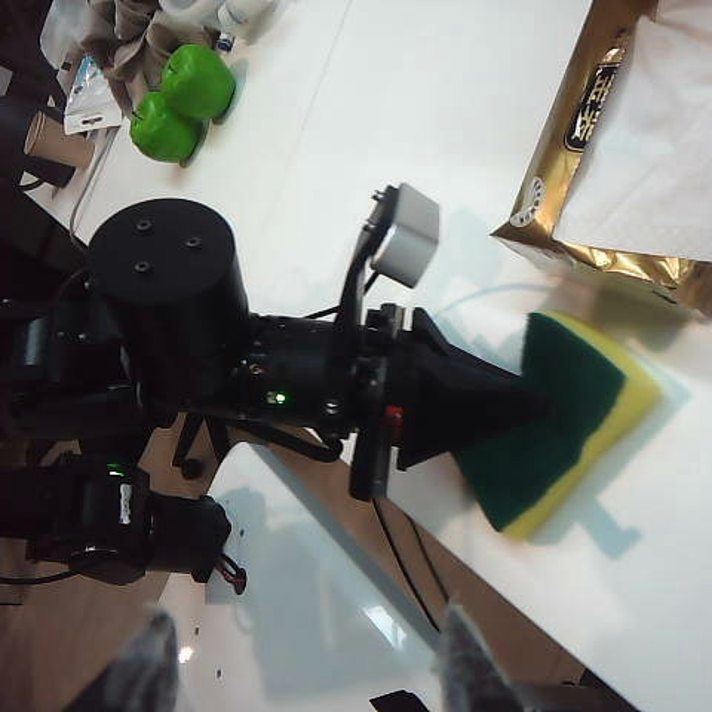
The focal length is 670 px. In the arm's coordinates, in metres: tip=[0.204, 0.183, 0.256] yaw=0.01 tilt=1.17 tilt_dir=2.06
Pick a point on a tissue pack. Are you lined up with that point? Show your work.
Tissue pack: pixel (665, 134)
Where the gripper would land if lowered straight down: right of the picture
Offset right in the picture: about -0.004 m
Offset up in the picture: about 0.190 m
Picture right, in the arm's axes = (cos(yaw), sin(yaw)) = (cos(0.01), sin(0.01)) = (1.000, 0.010)
Picture up, in the arm's axes = (-sin(yaw), cos(yaw)) = (-0.010, 1.000)
Move = offset right * picture right + offset up * picture up = -0.004 * (1.000, 0.010) + 0.190 * (-0.010, 1.000) = (-0.006, 0.190) m
New position = tip + move = (0.204, 0.183) + (-0.006, 0.190) = (0.198, 0.373) m
Distance to move = sqrt((-0.006)^2 + 0.190^2) = 0.190 m
Lined up (within 0.02 m)? 0.190 >= 0.02, so no
